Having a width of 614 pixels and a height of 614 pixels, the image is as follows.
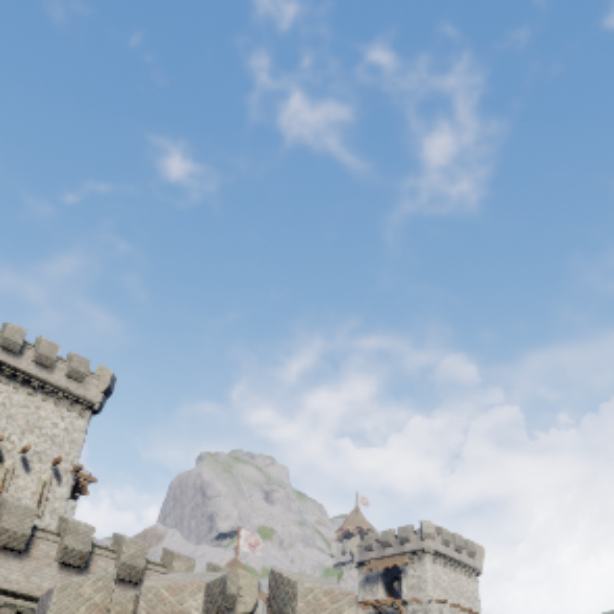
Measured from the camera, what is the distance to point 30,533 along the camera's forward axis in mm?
28469

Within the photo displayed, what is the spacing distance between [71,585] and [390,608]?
2571 inches

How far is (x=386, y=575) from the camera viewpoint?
74907 mm

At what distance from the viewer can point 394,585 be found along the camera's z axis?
77.8 meters

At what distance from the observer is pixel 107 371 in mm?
49434

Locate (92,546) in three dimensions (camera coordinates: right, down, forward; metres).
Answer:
(-10.15, 11.42, 30.97)

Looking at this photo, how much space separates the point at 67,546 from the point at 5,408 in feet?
56.0

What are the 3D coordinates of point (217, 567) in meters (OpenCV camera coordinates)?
(-4.86, 14.09, 35.29)

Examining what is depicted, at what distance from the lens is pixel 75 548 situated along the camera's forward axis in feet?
97.5

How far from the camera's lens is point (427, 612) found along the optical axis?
68.3m

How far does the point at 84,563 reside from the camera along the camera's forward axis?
29919 mm

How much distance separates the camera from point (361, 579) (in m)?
76.0

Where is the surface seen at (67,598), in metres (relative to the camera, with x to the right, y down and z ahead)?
(-4.97, 6.09, 13.58)

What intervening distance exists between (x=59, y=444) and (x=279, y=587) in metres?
36.4

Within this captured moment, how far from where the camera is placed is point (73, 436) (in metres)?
46.2
